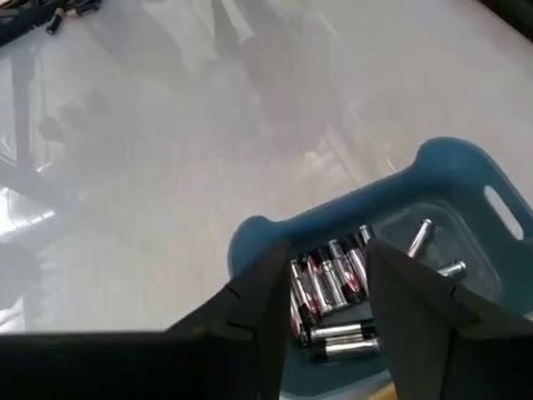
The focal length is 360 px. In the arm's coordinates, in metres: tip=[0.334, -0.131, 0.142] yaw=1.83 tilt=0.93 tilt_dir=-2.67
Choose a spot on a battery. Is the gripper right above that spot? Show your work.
Battery: pixel (352, 288)
Spot straight below the gripper: (369, 336)
Offset right in the picture: about -0.007 m
Offset up in the picture: about 0.029 m
Picture right, in the arm's axes = (cos(yaw), sin(yaw)) = (cos(1.83), sin(1.83)) = (-0.256, 0.967)
Picture up, in the arm's axes = (-sin(yaw), cos(yaw)) = (-0.967, -0.256)
Move = offset right * picture right + offset up * picture up = -0.007 * (-0.256, 0.967) + 0.029 * (-0.967, -0.256) = (-0.026, -0.014) m
Goal = tip + move = (0.334, -0.131) + (-0.026, -0.014) = (0.308, -0.145) m
Length of the move = sqrt((-0.026)^2 + (-0.014)^2) = 0.030 m
Lined up (within 0.02 m)? 0.030 >= 0.02, so no
